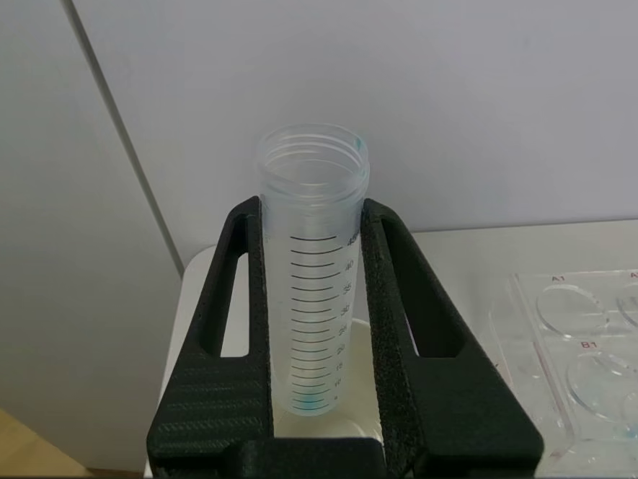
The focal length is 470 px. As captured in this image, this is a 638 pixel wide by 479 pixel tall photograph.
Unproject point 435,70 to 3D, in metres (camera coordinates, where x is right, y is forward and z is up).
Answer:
(0.063, 0.261, 0.093)

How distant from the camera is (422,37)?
24.6 cm

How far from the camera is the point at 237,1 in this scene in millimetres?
225

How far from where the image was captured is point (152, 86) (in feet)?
0.845

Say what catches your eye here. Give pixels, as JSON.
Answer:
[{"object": "held test tube", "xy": [313, 262]}]

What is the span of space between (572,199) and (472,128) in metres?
0.107

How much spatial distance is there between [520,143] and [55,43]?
0.924 ft

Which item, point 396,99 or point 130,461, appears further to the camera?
point 130,461

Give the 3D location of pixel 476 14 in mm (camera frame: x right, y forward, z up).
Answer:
(78, 238, 113)

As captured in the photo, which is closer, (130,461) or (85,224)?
(85,224)

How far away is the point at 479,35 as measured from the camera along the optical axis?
0.247m

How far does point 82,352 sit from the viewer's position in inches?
21.61

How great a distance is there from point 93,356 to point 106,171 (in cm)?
34.3

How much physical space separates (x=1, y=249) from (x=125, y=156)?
19.7cm

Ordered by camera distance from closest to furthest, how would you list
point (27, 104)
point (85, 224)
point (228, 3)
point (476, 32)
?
point (228, 3)
point (476, 32)
point (27, 104)
point (85, 224)

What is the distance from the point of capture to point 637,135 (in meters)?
0.305

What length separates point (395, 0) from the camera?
23.0 cm

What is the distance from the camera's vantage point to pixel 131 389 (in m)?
0.634
